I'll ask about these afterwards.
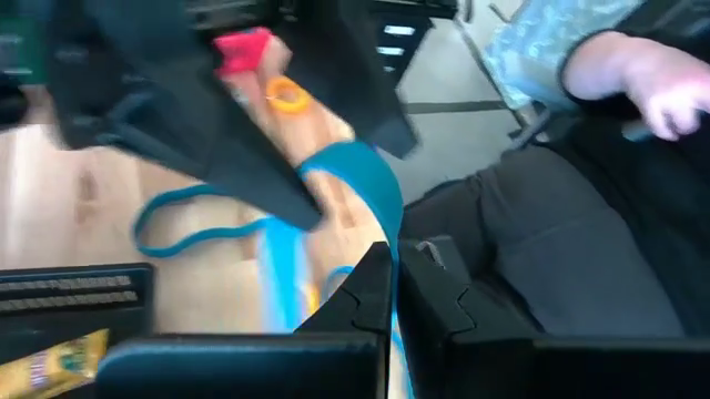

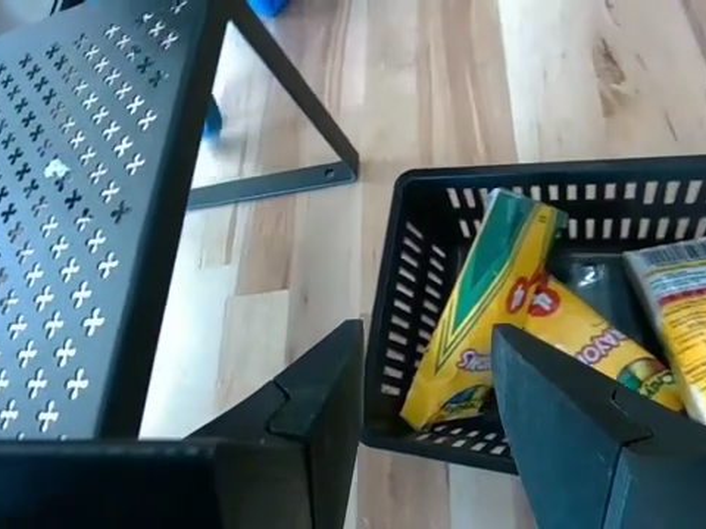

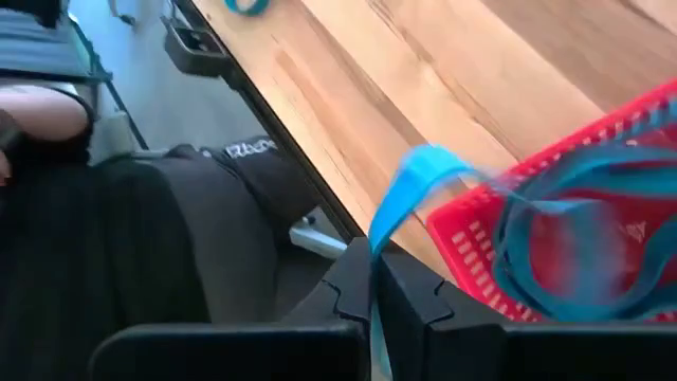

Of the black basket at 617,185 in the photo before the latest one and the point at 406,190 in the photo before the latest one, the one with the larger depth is the point at 406,190 in the photo before the latest one.
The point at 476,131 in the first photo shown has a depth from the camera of 1.844 meters.
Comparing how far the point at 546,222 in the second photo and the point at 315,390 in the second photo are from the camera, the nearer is the point at 315,390 in the second photo.
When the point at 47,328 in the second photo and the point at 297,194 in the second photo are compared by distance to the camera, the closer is the point at 47,328 in the second photo.
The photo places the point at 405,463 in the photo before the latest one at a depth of 0.212 meters.
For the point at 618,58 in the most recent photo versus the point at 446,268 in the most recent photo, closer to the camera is the point at 618,58 in the most recent photo.
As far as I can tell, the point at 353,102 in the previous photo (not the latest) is 0.305 meters from the camera.
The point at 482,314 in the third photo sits 0.060 meters from the camera.
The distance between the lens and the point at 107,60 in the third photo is 2.300 meters.
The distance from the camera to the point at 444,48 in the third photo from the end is 2.143 meters.
